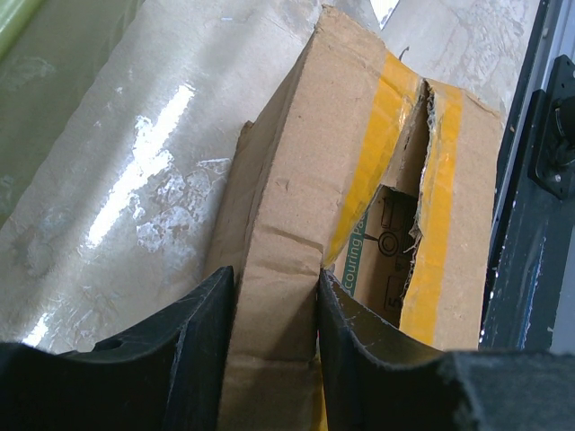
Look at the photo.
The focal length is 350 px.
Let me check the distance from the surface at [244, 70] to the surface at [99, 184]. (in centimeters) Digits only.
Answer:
13.9
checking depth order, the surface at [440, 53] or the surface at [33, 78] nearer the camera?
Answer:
surface at [33, 78]
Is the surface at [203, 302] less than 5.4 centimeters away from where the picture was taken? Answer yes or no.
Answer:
no
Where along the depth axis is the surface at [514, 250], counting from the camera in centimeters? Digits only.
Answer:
39.9
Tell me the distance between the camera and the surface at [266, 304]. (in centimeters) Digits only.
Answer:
12.0
